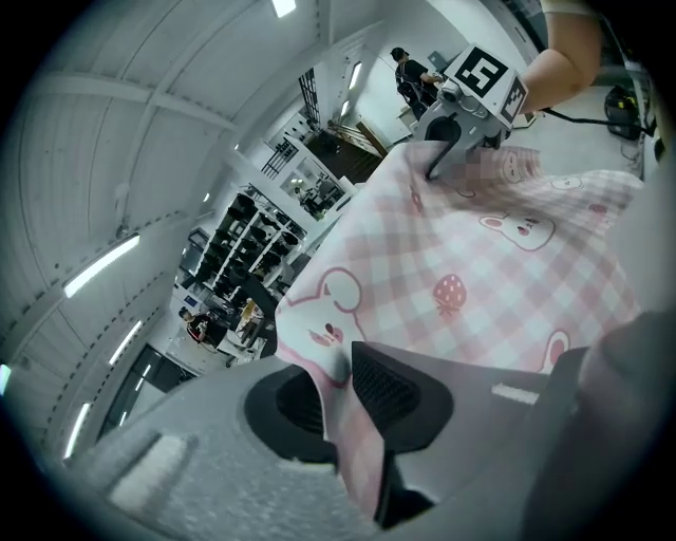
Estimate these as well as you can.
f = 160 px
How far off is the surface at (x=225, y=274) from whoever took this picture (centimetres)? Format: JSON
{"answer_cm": 241.8}
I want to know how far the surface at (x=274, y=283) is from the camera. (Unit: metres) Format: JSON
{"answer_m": 2.372}
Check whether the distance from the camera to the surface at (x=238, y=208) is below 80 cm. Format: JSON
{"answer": false}
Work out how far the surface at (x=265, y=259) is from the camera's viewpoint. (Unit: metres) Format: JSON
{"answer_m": 2.452}
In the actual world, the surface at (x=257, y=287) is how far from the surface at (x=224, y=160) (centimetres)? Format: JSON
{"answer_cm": 231.0}
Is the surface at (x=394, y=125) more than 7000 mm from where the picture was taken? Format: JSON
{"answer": false}
